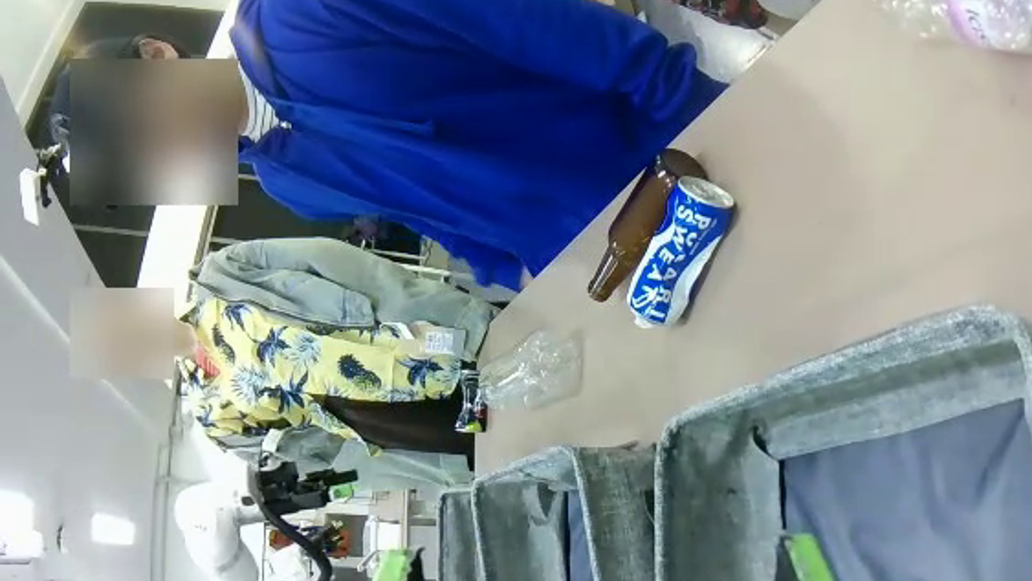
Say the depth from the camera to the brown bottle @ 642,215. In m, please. From where the picture was taken, the brown bottle @ 642,215 is about 0.607 metres away.
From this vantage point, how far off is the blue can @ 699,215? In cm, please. Relative to the camera, the blue can @ 699,215 sits at a depth of 53.3 centimetres.
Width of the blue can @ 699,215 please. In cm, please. The blue can @ 699,215 has a width of 4.9 centimetres.
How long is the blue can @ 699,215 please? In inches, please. The object referred to as the blue can @ 699,215 is roughly 5.4 inches long.
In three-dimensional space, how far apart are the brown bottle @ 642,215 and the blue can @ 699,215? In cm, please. The blue can @ 699,215 lies at a distance from the brown bottle @ 642,215 of about 8.6 centimetres.
